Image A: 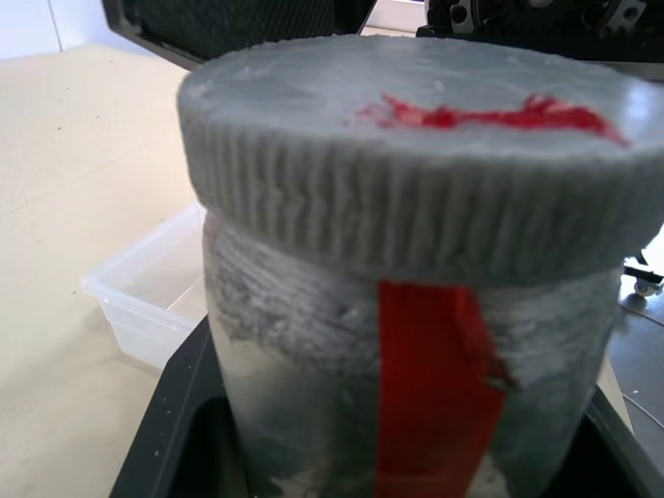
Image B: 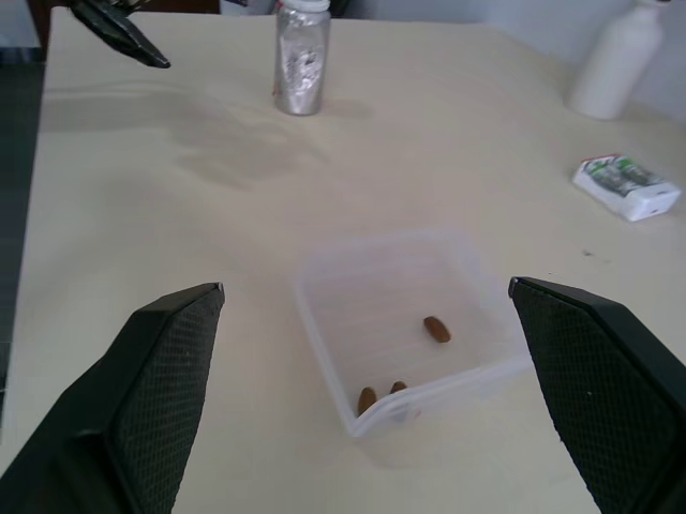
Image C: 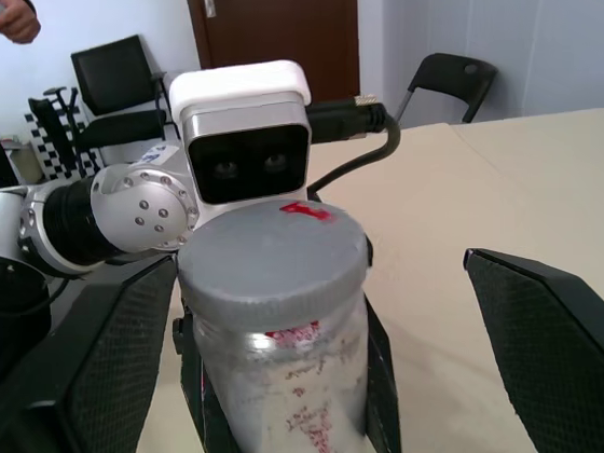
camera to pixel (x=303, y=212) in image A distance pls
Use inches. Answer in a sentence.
The distance from the camera to pixel (x=303, y=212) in image A is 2 inches.

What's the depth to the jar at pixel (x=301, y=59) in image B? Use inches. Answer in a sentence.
The jar at pixel (x=301, y=59) in image B is at a depth of 17 inches.

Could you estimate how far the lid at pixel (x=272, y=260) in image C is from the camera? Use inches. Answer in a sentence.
The camera is separated from the lid at pixel (x=272, y=260) in image C by 4 inches.

